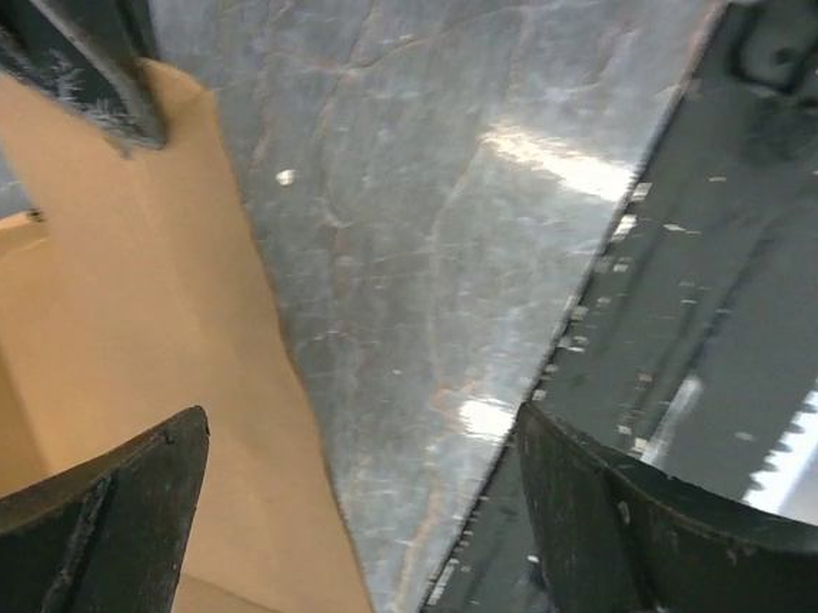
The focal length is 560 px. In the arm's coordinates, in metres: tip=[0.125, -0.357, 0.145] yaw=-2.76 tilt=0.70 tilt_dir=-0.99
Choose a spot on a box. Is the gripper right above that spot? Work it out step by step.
Box: at (32, 392)
Where the gripper would land: (407, 333)
Gap right in the image ≈ -0.212 m
Gap up in the image ≈ -0.038 m
Image right, in the arm's axes = (cos(yaw), sin(yaw)) = (cos(-2.76), sin(-2.76)) = (-0.928, -0.372)
Image up, in the arm's axes = (-sin(yaw), cos(yaw)) = (0.372, -0.928)
Move = gap right * image right + gap up * image up = -0.212 * (-0.928, -0.372) + (-0.038) * (0.372, -0.928) = (0.183, 0.114) m
Target = tip + move = (0.125, -0.357) + (0.183, 0.114) = (0.308, -0.243) m
Length of the move = sqrt(0.183^2 + 0.114^2) = 0.216 m
Lined up (within 0.02 m)? 0.216 >= 0.02, so no
